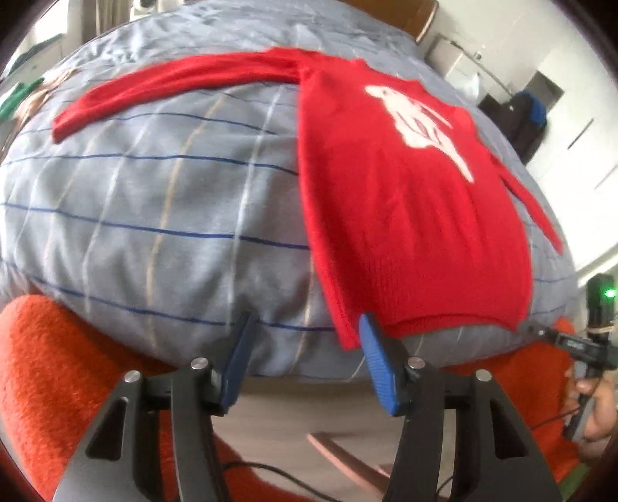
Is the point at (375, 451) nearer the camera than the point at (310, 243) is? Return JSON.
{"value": false}
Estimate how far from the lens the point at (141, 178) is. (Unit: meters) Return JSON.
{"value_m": 0.129}
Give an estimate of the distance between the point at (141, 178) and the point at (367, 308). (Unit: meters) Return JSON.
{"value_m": 0.174}
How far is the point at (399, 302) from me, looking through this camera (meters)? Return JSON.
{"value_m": 0.151}
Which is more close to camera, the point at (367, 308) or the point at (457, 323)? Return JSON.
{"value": "point at (367, 308)"}
